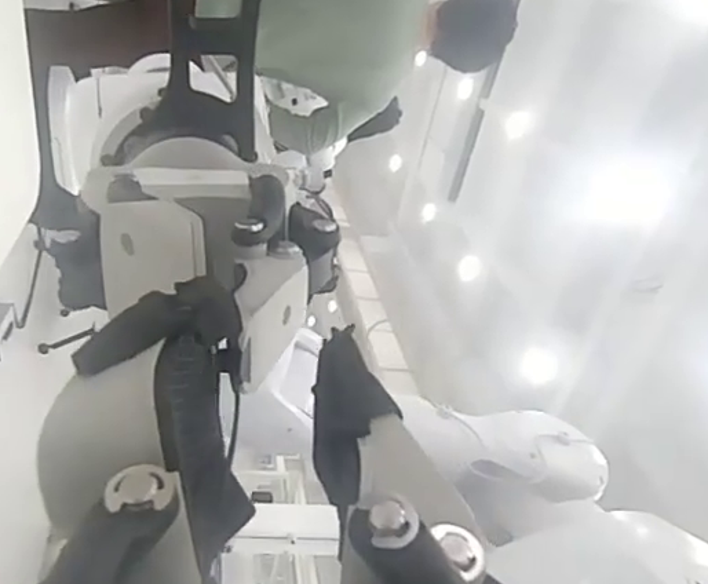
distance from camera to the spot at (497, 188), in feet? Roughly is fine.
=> 19
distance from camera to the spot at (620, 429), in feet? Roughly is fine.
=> 15
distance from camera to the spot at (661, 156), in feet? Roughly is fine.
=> 15
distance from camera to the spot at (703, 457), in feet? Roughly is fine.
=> 14
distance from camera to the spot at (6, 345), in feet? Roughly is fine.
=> 9
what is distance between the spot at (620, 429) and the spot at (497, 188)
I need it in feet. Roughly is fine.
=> 8
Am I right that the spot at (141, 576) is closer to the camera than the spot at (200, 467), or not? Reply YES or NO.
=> YES
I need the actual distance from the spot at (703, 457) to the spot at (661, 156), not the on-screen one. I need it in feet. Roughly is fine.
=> 7
